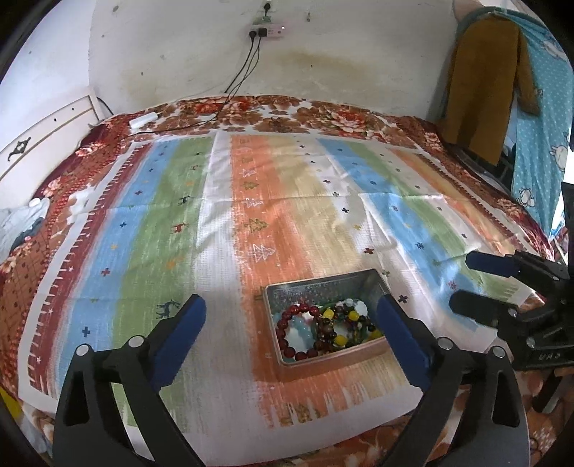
Does point (165, 349) lie beyond 0.03 metres of the camera?
Yes.
The floral bedspread seen at (323, 115) closer than 0.64 metres to the lens?
No.
Relative to the camera, is the rectangular metal tin seen at (315, 285) farther off than the striped cloth seen at (287, 216)?
No.
Need the closer of point (334, 231) and point (323, 114) to the camera.
The nearer one is point (334, 231).
In terms of distance to the camera, which is greater: point (272, 162) or point (439, 265)?
It's point (272, 162).
nearer the camera? point (237, 382) or point (381, 146)
The nearer one is point (237, 382).
